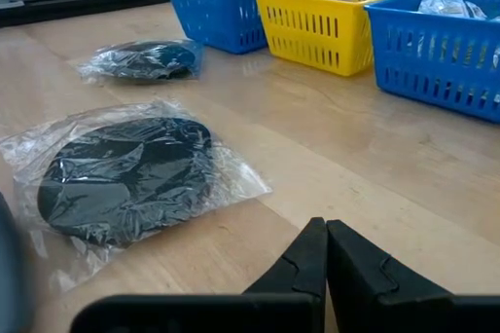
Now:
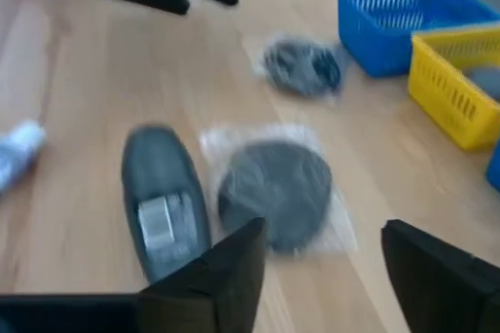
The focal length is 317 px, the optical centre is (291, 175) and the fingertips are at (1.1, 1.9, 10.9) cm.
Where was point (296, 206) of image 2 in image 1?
[164, 171]
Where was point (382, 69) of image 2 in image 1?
[241, 41]
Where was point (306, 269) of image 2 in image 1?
[204, 234]
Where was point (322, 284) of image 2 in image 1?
[229, 241]
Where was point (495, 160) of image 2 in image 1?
[377, 60]
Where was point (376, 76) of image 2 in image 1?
[240, 53]
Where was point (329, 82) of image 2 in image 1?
[182, 64]
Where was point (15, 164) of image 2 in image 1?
out of view
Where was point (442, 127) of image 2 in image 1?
[317, 67]
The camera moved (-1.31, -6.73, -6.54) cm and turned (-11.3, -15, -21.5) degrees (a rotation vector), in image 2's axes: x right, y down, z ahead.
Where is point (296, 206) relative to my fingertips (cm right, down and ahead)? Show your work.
In image 1: (164, 171)
Lens distortion: small
Without the rotation = (164, 171) rotated by (11.3, 15, 21.5) degrees = (270, 81)
Shift in y = 81 - 206 = -125 px
Pixels from centre = 81 - 175 = -94 px
Depth = (focal length × move down - pixels from centre × move ahead) / shift = (317 × (-6.73) - (-94) × (-6.54)) / (-125) = (-2133.41 - 614.76) / (-125) = -2748.17 / (-125) = 22.0 cm
Right of the camera = (x - centre x) × depth / focal length = (296 - 291) × 22.0 / 317 = 0.3 cm
Down from the camera = (y - centre y) × depth / focal length = (206 - 175) × 22.0 / 317 = 2.2 cm
Offset = (right, down, depth) - fingertips = (0.3, 2.2, 22.0) - (1.1, 1.9, 10.9) = (-0.8, 0.3, 11.1) cm
Is that point where the fingertips would close? no
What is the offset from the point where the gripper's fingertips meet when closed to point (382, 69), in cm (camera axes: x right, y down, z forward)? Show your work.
In image 1: (241, 41)
Lens distortion: small
Without the rotation = (241, 41) rotated by (11.3, 15, 21.5) degrees = (394, -36)
Shift in y = -36 - 69 = -105 px
Pixels from centre = -36 - 175 = -211 px
Depth = (focal length × move down - pixels from centre × move ahead) / shift = (317 × (-6.73) - (-211) × (-6.54)) / (-105) = (-2133.41 - 1379.94) / (-105) = -3513.35 / (-105) = 33.5 cm
Right of the camera = (x - centre x) × depth / focal length = (382 - 291) × 33.5 / 317 = 9.6 cm
Down from the camera = (y - centre y) × depth / focal length = (69 - 175) × 33.5 / 317 = -11.2 cm
Offset = (right, down, depth) - fingertips = (9.6, -11.2, 33.5) - (1.1, 1.9, 10.9) = (8.5, -13.1, 22.6) cm
Is that point where the fingertips would close? no
